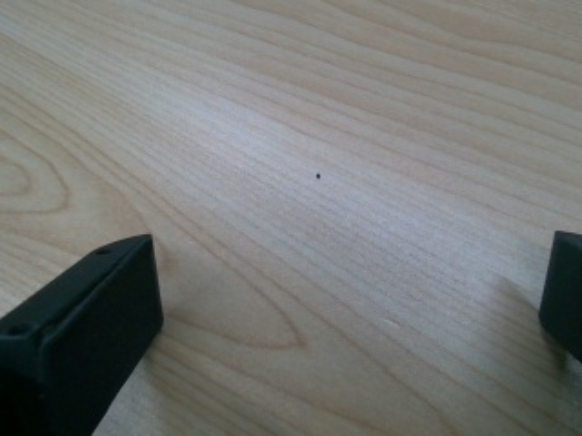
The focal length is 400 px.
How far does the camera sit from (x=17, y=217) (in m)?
0.113

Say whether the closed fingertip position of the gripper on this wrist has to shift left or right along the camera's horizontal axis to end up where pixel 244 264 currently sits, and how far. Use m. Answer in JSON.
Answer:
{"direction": "left", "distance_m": 0.027}

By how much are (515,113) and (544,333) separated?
6.9 centimetres

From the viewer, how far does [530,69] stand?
0.426 feet

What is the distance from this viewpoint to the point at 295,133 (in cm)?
12.2

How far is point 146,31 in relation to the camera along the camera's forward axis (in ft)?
0.479

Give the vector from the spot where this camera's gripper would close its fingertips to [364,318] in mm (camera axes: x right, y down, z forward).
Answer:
(3, 16, -16)

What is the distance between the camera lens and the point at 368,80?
13.1 cm

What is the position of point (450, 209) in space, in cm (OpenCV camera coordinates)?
(4.4, -0.2, 10.7)

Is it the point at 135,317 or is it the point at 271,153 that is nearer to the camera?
the point at 135,317

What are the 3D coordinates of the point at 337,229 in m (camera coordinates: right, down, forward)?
(0.013, 0.003, 0.106)

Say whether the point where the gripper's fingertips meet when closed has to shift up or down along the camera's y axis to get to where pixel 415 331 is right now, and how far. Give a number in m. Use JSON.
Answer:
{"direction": "down", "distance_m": 0.019}

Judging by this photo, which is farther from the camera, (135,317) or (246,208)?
(246,208)

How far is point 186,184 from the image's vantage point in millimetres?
115

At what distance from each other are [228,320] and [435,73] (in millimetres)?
104

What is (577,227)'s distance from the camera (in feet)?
0.339

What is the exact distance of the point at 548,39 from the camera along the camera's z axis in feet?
0.447

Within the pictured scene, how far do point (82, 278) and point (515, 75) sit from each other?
0.458 feet

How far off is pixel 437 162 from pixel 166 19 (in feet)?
0.367

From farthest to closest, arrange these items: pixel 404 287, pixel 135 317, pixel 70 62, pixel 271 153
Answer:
1. pixel 70 62
2. pixel 271 153
3. pixel 404 287
4. pixel 135 317

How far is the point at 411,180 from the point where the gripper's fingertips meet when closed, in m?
0.028

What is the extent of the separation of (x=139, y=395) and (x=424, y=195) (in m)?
0.088

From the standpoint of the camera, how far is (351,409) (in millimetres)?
87

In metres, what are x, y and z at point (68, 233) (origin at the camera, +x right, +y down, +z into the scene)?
(-0.060, 0.004, 0.110)

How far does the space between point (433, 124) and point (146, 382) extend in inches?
4.20

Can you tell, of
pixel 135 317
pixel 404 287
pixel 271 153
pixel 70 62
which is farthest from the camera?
pixel 70 62
